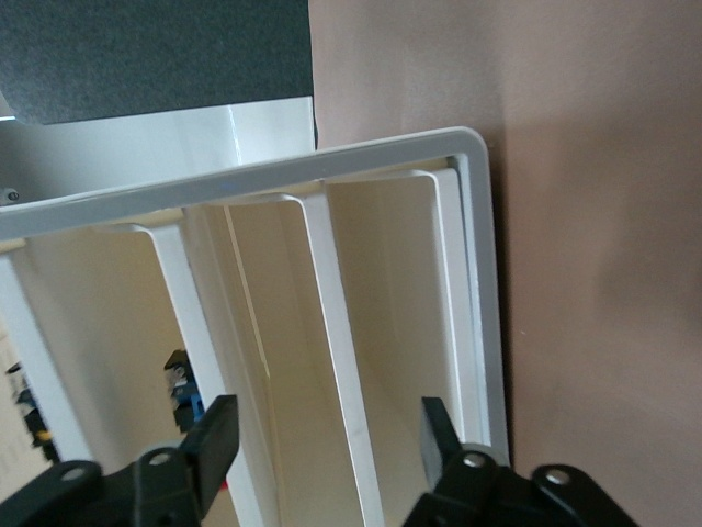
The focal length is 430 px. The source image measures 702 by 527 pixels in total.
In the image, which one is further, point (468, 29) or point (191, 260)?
point (468, 29)

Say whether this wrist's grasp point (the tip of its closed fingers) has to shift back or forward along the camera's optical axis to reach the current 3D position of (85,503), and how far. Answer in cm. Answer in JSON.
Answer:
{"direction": "back", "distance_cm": 6.6}

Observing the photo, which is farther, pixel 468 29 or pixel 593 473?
pixel 468 29

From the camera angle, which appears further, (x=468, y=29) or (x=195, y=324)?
(x=468, y=29)

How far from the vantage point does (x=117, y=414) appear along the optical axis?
225 mm

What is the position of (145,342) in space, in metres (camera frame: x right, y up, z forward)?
(-0.121, -0.043, 0.244)

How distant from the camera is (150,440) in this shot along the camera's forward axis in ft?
0.823

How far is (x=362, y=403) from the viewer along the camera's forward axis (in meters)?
0.223

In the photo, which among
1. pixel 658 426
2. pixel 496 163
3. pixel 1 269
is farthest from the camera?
pixel 496 163

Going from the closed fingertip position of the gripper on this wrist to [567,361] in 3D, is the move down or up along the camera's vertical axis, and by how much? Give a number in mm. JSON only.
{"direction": "up", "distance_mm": 20}

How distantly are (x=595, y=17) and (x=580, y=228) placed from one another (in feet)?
0.243

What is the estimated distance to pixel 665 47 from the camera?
0.401 ft

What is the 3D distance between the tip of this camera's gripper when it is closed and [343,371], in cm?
5.5

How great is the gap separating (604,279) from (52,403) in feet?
0.777

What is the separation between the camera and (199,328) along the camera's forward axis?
0.639 ft

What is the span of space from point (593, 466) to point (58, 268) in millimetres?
260

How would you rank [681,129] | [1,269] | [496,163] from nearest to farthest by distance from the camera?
1. [681,129]
2. [1,269]
3. [496,163]

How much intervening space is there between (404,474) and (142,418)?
21.4 cm

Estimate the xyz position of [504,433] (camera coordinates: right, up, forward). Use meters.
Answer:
(0.088, -0.096, 0.248)

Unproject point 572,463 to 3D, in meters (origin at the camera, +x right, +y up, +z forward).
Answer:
(0.103, -0.092, 0.199)

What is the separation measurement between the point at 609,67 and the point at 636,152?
3.0 centimetres

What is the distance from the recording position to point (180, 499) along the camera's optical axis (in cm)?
8.9

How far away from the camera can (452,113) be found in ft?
0.808

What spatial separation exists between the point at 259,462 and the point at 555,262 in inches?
7.87

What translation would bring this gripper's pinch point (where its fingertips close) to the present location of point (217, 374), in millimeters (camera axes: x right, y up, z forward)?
(-55, 12, 37)

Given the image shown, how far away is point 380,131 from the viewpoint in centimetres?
37.2

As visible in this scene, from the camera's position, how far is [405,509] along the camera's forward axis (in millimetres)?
315
